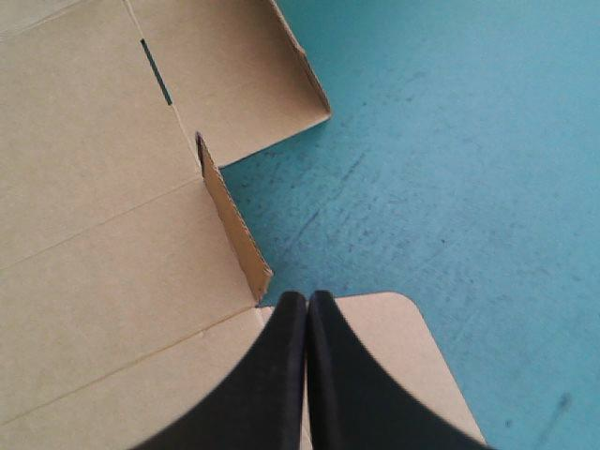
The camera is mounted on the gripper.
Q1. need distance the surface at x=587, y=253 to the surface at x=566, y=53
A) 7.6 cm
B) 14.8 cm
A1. B) 14.8 cm

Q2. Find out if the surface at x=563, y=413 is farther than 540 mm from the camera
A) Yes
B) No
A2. B) No

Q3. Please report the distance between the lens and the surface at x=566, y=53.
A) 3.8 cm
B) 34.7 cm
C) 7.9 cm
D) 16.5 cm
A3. B) 34.7 cm

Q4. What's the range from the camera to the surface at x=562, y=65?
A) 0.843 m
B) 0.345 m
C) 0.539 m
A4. B) 0.345 m

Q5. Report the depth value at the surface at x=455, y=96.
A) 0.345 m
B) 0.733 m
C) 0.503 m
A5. A) 0.345 m

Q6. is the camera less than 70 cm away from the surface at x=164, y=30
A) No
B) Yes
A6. B) Yes

